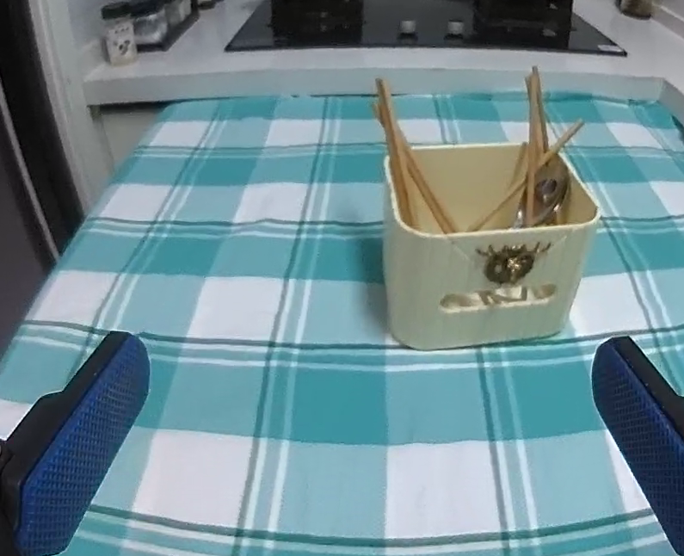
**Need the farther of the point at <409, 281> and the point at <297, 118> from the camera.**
the point at <297, 118>

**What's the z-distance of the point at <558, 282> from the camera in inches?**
15.7 inches

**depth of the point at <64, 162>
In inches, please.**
33.1 inches

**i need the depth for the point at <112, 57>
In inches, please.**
32.6 inches

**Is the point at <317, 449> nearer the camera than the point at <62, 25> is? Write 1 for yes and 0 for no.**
1

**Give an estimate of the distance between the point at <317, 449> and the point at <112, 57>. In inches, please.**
30.9 inches

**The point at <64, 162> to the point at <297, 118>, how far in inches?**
17.2 inches

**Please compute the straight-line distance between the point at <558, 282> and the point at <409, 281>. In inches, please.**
4.8 inches

